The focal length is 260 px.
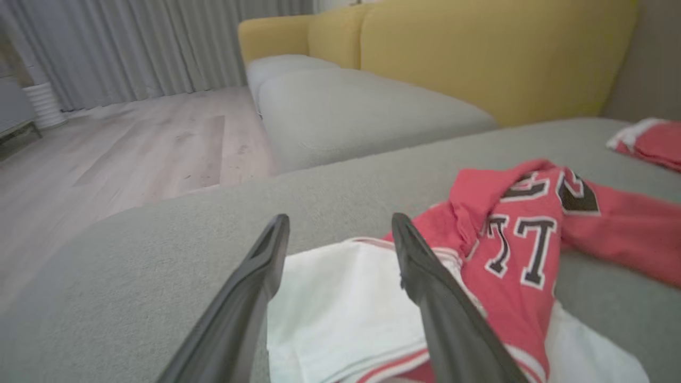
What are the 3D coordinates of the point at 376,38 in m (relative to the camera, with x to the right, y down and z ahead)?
(0.185, -0.827, 1.294)

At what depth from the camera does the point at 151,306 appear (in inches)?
8.10

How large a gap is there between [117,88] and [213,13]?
4.394 ft

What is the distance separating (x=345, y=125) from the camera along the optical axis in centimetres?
61.5

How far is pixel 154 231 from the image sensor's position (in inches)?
11.62

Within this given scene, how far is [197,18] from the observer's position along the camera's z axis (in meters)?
2.727

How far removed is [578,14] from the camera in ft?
1.769

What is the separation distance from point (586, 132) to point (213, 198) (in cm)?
64.0

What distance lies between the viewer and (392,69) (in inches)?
47.47

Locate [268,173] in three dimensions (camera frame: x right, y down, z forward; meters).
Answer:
(-0.329, -0.136, 1.200)

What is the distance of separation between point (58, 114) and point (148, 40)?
3.803ft

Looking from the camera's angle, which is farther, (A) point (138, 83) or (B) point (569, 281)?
(A) point (138, 83)

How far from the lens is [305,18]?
2.381 m

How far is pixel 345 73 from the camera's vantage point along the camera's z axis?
123.4 cm

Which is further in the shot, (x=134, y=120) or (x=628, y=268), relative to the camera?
(x=134, y=120)

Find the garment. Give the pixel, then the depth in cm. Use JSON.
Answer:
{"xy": [341, 302], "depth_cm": 17.8}

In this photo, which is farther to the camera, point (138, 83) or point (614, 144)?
point (138, 83)

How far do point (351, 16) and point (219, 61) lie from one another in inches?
85.85
